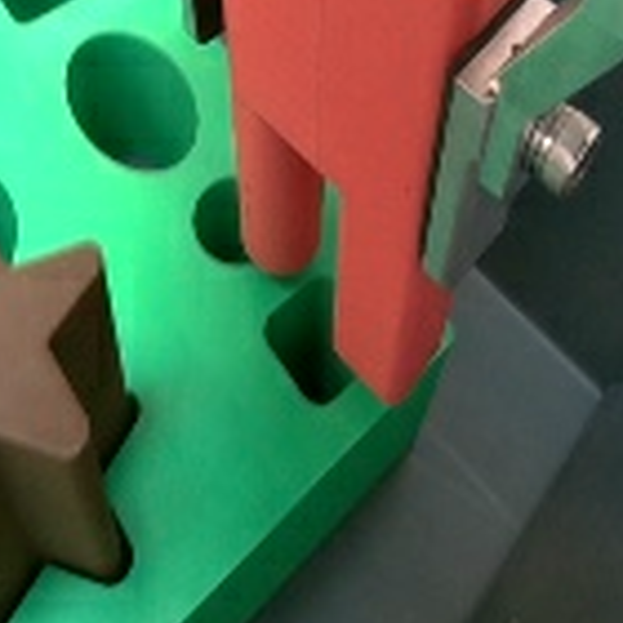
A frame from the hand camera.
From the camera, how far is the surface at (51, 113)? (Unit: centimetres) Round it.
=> 22
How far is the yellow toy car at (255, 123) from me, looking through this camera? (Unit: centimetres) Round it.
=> Not in this picture.
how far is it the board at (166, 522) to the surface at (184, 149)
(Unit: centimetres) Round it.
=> 12
